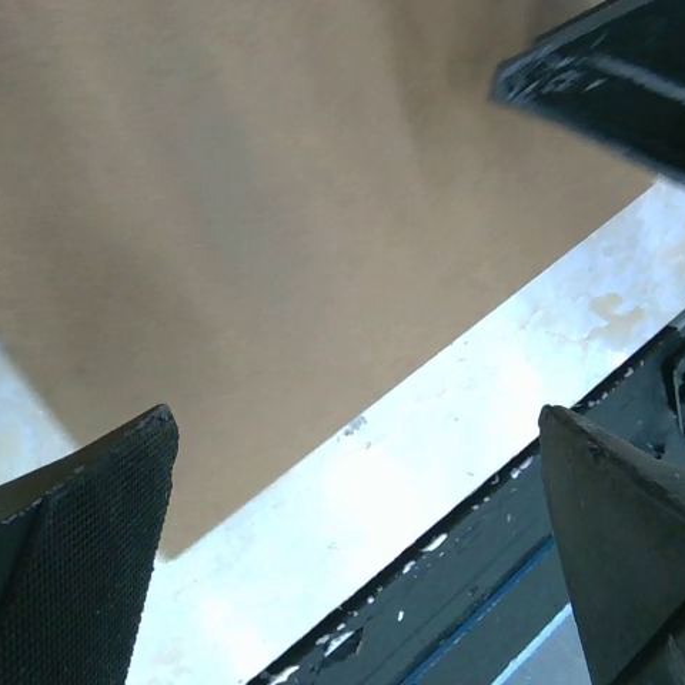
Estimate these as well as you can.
- measured depth of the brown board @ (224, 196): 205 millimetres.
- the brown board lateral side relative to the gripper: Left.
